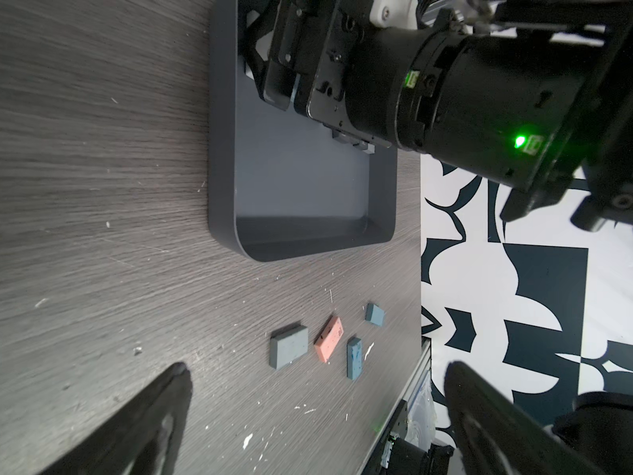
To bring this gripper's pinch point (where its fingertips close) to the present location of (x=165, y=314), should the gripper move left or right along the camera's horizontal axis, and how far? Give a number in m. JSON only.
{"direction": "left", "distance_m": 0.095}

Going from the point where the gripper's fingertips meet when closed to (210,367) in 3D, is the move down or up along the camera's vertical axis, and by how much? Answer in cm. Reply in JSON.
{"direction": "down", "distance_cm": 4.3}

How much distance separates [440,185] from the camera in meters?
0.654

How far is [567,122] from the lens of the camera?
94 mm

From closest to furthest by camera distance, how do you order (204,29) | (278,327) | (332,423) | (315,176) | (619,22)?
(619,22), (204,29), (278,327), (315,176), (332,423)

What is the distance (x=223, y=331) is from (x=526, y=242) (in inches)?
25.39

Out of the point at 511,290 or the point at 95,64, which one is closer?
the point at 95,64

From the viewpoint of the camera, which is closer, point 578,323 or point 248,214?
point 248,214

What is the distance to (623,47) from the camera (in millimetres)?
82

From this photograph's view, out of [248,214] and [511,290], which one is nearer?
[248,214]

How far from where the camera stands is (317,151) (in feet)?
0.943

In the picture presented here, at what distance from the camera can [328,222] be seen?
1.023 ft

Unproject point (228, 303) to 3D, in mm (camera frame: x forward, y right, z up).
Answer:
(209, -69, -48)

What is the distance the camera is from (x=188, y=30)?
0.167m

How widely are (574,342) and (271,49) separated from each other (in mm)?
759

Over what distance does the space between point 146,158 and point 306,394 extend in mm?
268

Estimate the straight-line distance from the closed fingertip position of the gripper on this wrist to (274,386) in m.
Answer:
0.185

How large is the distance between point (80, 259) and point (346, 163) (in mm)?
281

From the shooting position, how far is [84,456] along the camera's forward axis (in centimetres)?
5.8

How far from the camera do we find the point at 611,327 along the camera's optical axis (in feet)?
1.721

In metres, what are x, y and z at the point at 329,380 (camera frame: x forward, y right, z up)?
(0.336, 0.016, -0.167)

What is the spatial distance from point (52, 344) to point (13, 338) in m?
0.014

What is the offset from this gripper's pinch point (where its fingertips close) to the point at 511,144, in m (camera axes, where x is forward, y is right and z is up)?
(0.009, 0.079, 0.082)

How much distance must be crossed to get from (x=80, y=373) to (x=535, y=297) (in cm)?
74.9

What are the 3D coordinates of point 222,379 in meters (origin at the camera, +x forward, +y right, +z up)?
(0.208, -0.073, -0.103)

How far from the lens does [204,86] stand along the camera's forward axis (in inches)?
7.03

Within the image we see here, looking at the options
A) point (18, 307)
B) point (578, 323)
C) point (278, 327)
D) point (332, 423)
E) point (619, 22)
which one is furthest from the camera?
point (578, 323)
